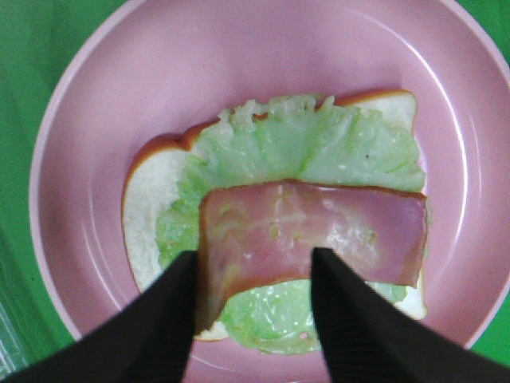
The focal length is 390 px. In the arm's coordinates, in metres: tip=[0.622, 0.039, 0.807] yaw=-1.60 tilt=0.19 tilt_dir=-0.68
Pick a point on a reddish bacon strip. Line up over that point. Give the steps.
Reddish bacon strip: at (263, 229)
Going straight down, the gripper lands at: (249, 264)
Gap right in the image ~ 0.006 m
Gap up in the image ~ 0.009 m
Image right, in the arm's axes = (cos(yaw), sin(yaw)) = (cos(-1.60), sin(-1.60)) = (-0.029, -1.000)
Image up, in the arm's axes = (-sin(yaw), cos(yaw)) = (1.000, -0.029)
Move = gap right * image right + gap up * image up = 0.006 * (-0.029, -1.000) + 0.009 * (1.000, -0.029) = (0.009, -0.006) m
Target = tip + move = (0.622, 0.039) + (0.009, -0.006) = (0.631, 0.033) m
Distance to move = sqrt(0.009**2 + (-0.006)**2) = 0.011 m
Already lined up (within 0.02 m)? 0.011 < 0.02, so yes
